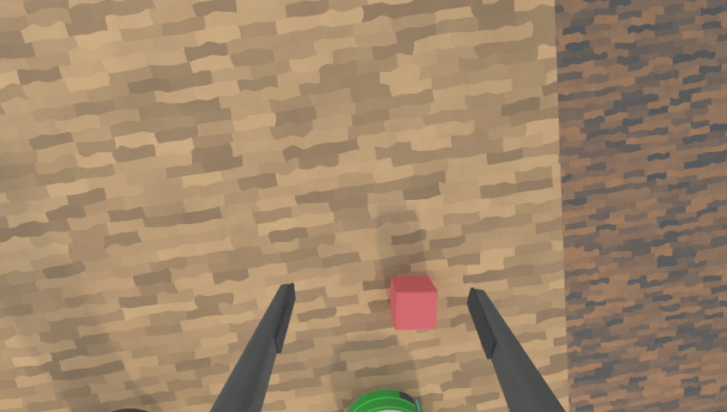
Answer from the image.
Compute the lateral displacement of the cube at (413, 302) from the center of the fingertips.
1) left 3 cm 2) right 3 cm
2
how far left right up down to get on point (489, 161)
1) right 10 cm / up 0 cm 2) left 10 cm / up 0 cm
1
Depth estimate for the cube at (413, 302), please.
1) 15 cm 2) 26 cm 3) 9 cm 4) 46 cm
2
How far is it, along the gripper's heading, from the fingertips to point (17, 148)?
1) 14 cm 2) 10 cm 3) 20 cm
1
What translation, sideways and vertical only, points the jaws at point (17, 148)?
1) right 30 cm / up 2 cm 2) left 30 cm / up 2 cm
2
Estimate the distance between the camera and point (489, 161).
1) 61 cm 2) 289 cm 3) 133 cm 4) 28 cm
4
